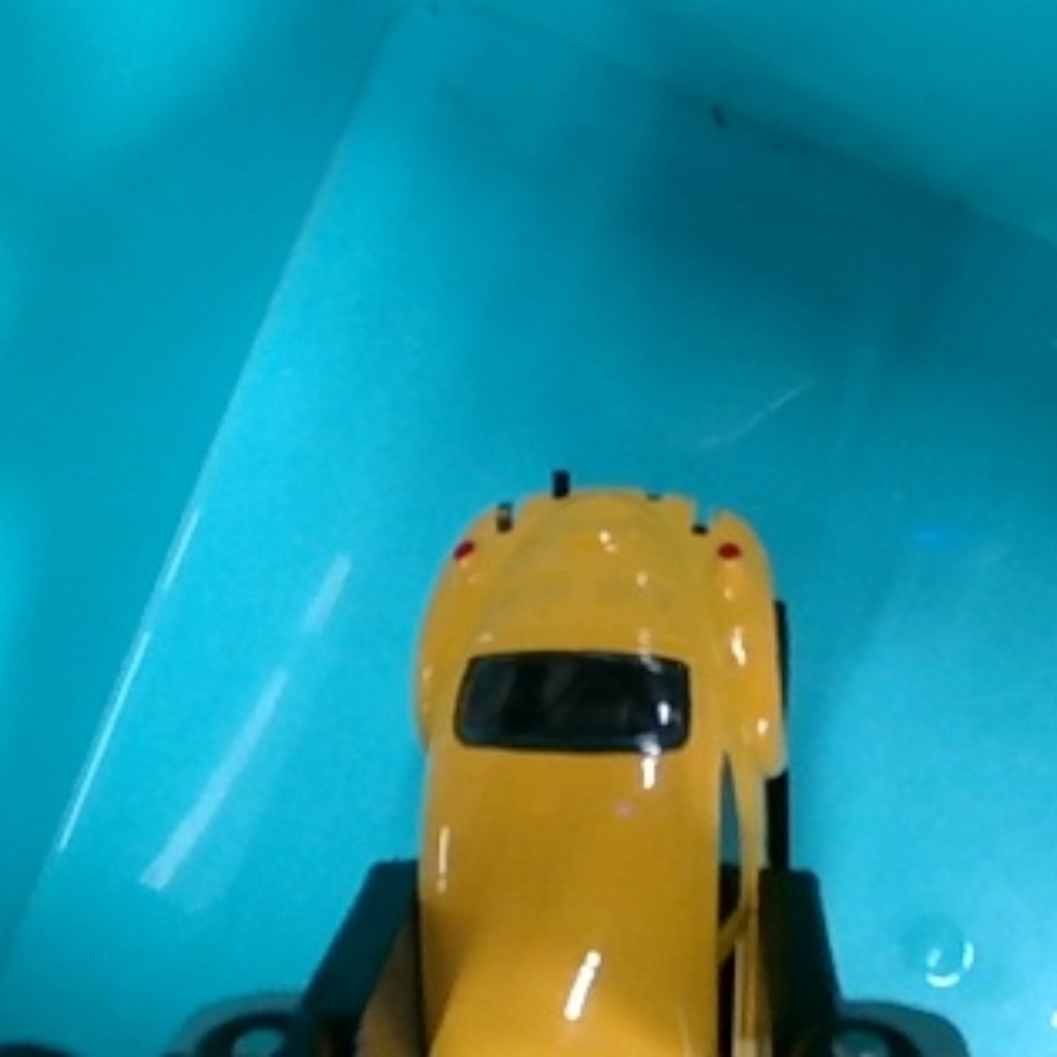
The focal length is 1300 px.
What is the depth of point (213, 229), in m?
0.21
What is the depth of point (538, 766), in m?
0.14
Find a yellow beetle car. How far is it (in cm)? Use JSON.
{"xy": [598, 652], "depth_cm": 14.3}
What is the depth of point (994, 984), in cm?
20.2
